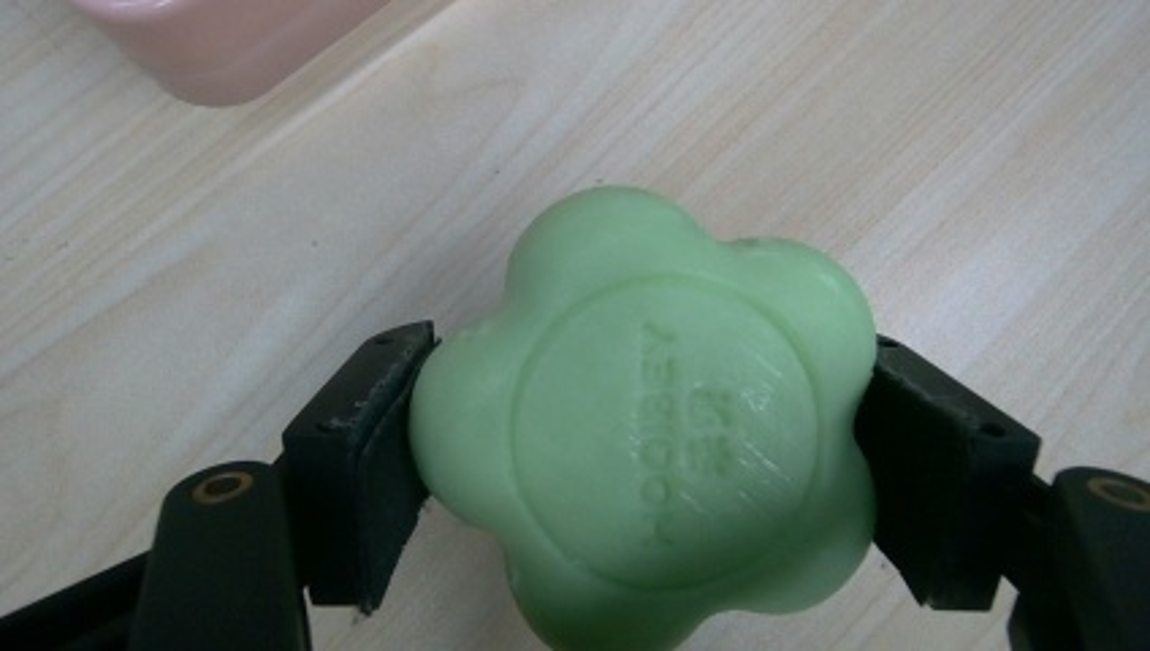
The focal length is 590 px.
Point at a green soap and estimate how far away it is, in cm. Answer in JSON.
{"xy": [633, 413], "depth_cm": 7.0}
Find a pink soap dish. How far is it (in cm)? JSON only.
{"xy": [218, 47], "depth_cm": 12.6}
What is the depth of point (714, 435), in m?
0.070
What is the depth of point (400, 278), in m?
0.142
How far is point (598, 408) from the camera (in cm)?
7.0
